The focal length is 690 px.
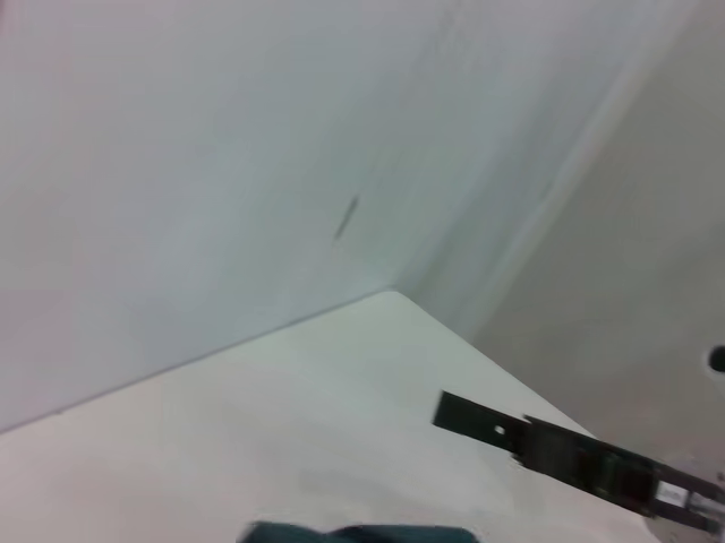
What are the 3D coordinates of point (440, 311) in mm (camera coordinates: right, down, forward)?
(139, 61, 1134)

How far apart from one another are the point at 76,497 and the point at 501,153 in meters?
0.621

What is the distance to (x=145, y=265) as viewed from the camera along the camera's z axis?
430 mm

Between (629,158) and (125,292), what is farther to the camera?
(629,158)

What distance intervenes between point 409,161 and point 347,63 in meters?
0.199

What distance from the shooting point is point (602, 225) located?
1.371 m

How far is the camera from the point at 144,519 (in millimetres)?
426

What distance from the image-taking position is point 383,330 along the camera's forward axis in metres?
0.779

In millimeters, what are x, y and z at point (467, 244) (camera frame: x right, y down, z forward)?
(163, -44, 1006)

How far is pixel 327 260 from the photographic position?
65.1cm

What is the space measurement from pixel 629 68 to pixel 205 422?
0.893m

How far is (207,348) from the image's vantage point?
1.885ft

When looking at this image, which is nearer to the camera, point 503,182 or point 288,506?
point 288,506

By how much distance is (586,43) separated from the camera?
2.712ft

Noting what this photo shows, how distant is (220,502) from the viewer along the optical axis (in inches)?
18.29

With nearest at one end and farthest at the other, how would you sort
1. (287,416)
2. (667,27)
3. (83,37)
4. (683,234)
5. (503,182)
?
(83,37) → (287,416) → (503,182) → (667,27) → (683,234)

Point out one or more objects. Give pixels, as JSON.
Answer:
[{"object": "bag", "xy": [363, 531]}]

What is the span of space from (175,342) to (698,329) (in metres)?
1.135
